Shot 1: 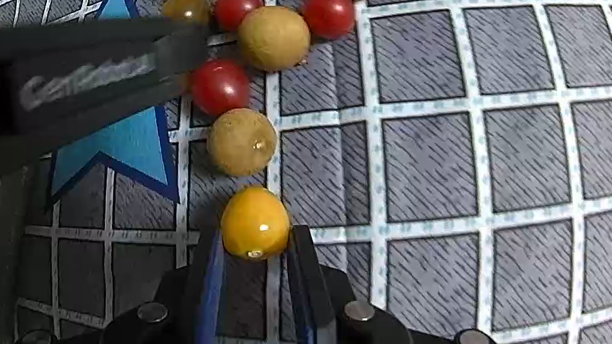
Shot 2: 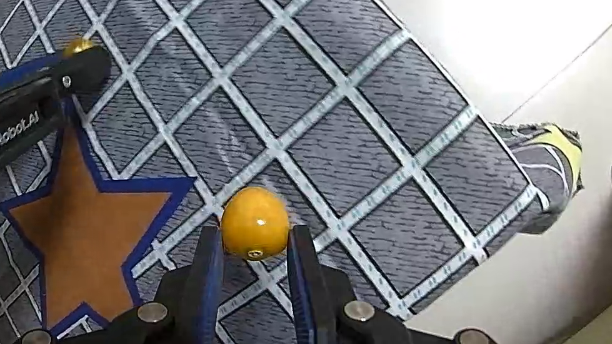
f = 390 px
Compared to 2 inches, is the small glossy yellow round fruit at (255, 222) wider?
no
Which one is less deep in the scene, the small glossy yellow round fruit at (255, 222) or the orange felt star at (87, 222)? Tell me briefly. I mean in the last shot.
the small glossy yellow round fruit
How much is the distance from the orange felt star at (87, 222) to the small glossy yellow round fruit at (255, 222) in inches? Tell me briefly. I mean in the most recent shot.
5.1 inches
